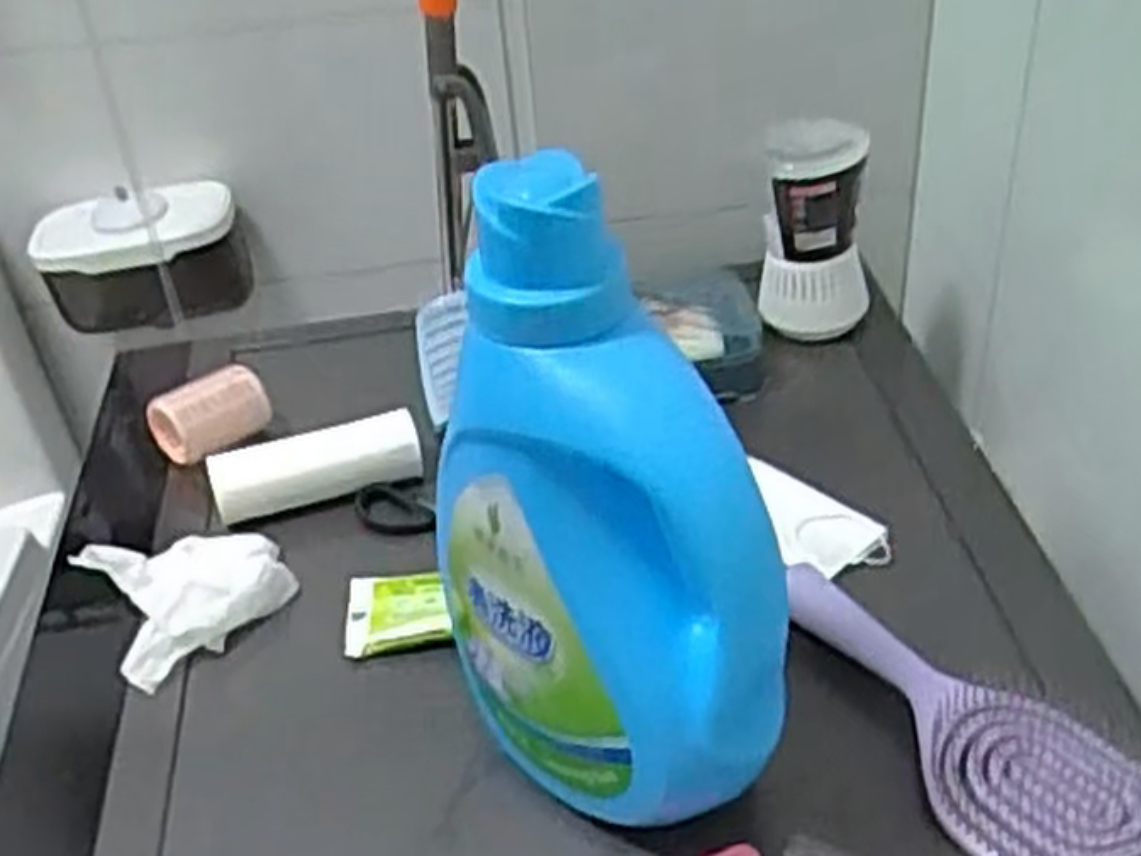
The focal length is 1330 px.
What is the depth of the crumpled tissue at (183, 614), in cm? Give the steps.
Edges: (119, 670), (290, 568)
Actual span ≈ 11.0 cm
Span in the image = √((290 - 119)² + (670 - 568)²) = 199 px
Depth = focal length · actual span / span in the image = 1330 · 11.0 / 199 = 73.5 cm
